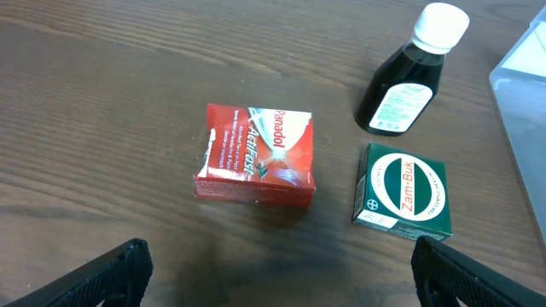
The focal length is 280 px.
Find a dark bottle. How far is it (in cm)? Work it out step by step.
Position in the image: (404, 83)
Opposite edges: (393, 55), (437, 89)
Apparent span = √((437 - 393)² + (89 - 55)²) = 56 px
True span ≈ 4.4 cm
Distance = focal length × true span / apparent span = 280 × 4.4 / 56 = 22.0 cm
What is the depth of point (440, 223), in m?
0.190
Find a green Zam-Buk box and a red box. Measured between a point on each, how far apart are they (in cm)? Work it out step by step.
Green Zam-Buk box: at (401, 197), depth ≈ 19.8 cm
Red box: at (257, 170), depth ≈ 19.1 cm
Difference in the image plane ≈ 10.5 cm
Depth difference = 19.8 - 19.1 = 0.7 cm
Distance = √(difference in the image plane² + depth difference²) = √(10.5² + 0.7²) = 10.5 cm
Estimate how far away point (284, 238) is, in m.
0.199
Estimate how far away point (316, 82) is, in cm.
29.4
